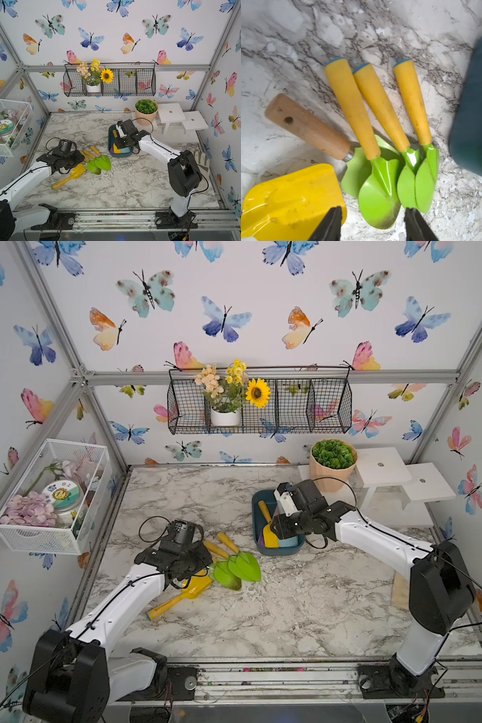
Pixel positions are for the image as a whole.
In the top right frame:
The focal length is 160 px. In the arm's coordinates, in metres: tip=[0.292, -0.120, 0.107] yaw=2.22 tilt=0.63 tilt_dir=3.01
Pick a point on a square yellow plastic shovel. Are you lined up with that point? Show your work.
Square yellow plastic shovel: at (292, 202)
Going straight down, the gripper lands at: (339, 176)
Offset right in the image ≈ -0.044 m
Offset up in the image ≈ -0.020 m
Image right, in the arm's axes = (cos(yaw), sin(yaw)) = (cos(2.22), sin(2.22)) = (-0.605, 0.797)
Image up, in the arm's axes = (-sin(yaw), cos(yaw)) = (-0.797, -0.605)
Move = offset right × image right + offset up × image up = -0.044 × (-0.605, 0.797) + (-0.020) × (-0.797, -0.605) = (0.043, -0.023) m
Goal = tip + move = (0.292, -0.120) + (0.043, -0.023) = (0.335, -0.143) m
Distance to move = √(0.043² + (-0.023)²) = 0.049 m
Lined up (within 0.02 m)? 0.049 ≥ 0.02, so no
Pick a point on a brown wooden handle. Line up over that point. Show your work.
Brown wooden handle: at (306, 126)
Going straight down, the gripper lands at: (339, 176)
Offset right in the image ≈ -0.032 m
Offset up in the image ≈ 0.049 m
Image right, in the arm's axes = (cos(yaw), sin(yaw)) = (cos(2.22), sin(2.22)) = (-0.605, 0.797)
Image up, in the arm's axes = (-sin(yaw), cos(yaw)) = (-0.797, -0.605)
Move = offset right × image right + offset up × image up = -0.032 × (-0.605, 0.797) + 0.049 × (-0.797, -0.605) = (-0.020, -0.055) m
Goal = tip + move = (0.292, -0.120) + (-0.020, -0.055) = (0.272, -0.175) m
Distance to move = √((-0.020)² + (-0.055)²) = 0.059 m
Lined up already (within 0.02 m)? 0.059 ≥ 0.02, so no
